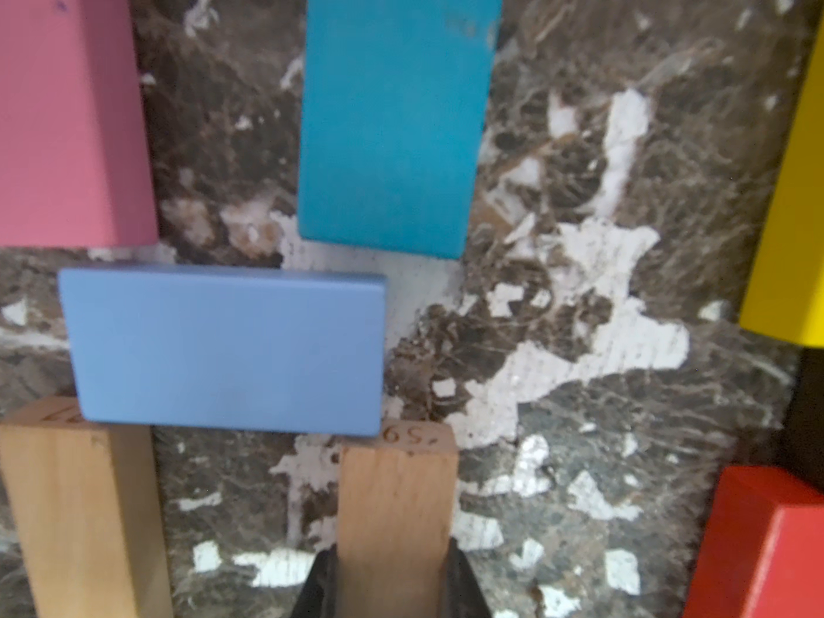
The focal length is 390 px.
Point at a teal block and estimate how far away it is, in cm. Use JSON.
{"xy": [394, 121], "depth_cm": 6.3}
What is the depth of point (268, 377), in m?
0.075
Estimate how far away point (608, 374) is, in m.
0.089
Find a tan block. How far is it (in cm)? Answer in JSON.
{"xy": [84, 558], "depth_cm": 8.9}
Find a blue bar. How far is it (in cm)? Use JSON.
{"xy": [223, 348], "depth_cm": 7.4}
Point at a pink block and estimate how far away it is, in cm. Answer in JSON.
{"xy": [31, 121], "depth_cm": 6.5}
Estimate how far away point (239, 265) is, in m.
0.085
